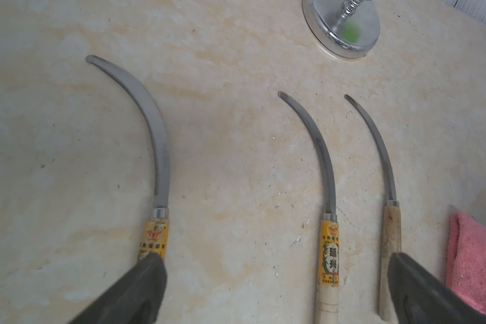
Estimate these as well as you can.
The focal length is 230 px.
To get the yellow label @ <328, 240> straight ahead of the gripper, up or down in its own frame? Down.
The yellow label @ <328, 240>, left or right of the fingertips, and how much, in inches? Right 2.6 in.
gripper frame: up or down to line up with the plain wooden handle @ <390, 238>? Down.
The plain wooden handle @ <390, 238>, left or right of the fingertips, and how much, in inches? Right 6.1 in.
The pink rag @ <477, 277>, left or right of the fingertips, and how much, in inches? Right 11.0 in.
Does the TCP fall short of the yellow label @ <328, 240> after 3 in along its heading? Yes.
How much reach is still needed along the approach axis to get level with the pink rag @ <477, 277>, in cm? Approx. 12.8 cm.
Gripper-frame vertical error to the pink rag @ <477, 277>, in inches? Down 8.4 in.
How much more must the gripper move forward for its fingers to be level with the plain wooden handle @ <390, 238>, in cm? Approx. 14.3 cm.
